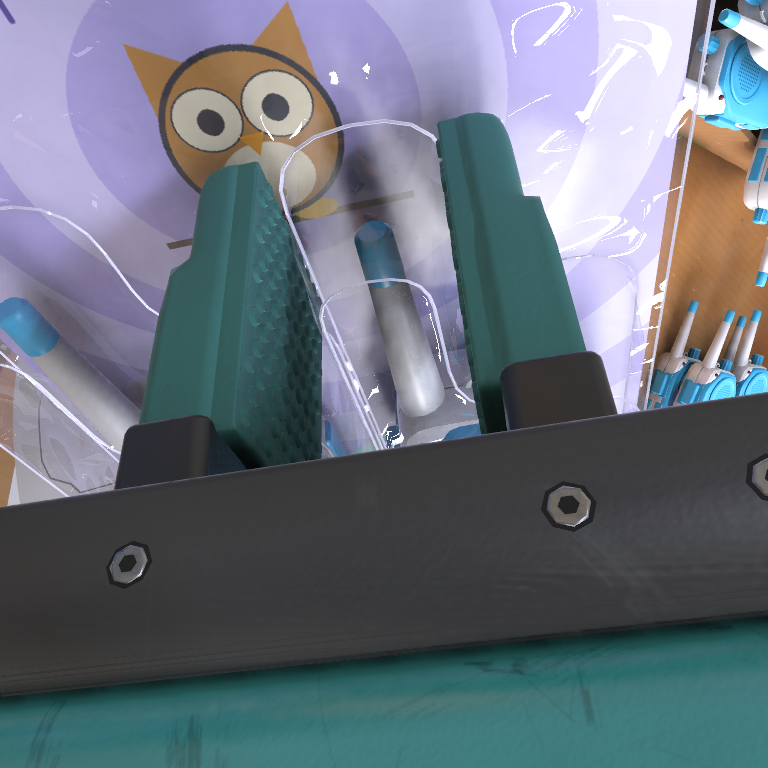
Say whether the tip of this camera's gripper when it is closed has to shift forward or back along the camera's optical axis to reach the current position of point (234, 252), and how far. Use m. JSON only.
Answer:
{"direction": "back", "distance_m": 0.025}

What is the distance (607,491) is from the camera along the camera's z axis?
63mm

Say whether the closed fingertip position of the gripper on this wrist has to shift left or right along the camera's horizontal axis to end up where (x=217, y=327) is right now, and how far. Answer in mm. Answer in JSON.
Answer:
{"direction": "left", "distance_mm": 20}

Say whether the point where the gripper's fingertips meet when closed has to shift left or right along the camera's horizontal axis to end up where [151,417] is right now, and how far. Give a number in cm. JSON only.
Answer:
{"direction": "left", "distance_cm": 2.7}

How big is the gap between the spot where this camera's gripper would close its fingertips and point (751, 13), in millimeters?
400

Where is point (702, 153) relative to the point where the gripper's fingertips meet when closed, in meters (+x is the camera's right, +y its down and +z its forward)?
(0.277, -0.169, 0.468)

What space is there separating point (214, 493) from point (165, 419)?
0.76 inches

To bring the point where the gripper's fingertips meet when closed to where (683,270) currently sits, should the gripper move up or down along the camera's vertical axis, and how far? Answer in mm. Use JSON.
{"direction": "up", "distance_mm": 75}

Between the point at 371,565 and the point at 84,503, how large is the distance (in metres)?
0.033

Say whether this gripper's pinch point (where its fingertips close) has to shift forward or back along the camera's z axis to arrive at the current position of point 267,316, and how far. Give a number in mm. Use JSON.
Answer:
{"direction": "back", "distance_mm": 23}

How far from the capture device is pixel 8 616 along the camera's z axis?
6.9cm

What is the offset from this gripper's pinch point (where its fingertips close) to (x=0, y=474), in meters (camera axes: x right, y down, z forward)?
(-0.201, 0.077, 0.239)

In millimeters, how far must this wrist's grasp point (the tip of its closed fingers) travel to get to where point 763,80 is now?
427

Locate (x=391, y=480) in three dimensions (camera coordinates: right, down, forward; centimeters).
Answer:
(0.1, 0.9, 6.8)

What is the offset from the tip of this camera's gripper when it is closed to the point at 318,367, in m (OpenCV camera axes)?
(-0.010, 0.026, 0.002)

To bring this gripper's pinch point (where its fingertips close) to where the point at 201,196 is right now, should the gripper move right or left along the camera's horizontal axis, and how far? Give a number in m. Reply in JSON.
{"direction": "left", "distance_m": 0.027}

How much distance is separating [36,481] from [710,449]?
0.277 meters

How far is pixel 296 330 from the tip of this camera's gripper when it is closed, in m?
0.025

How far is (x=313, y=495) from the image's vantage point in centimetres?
6.9

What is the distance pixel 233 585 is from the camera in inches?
2.58
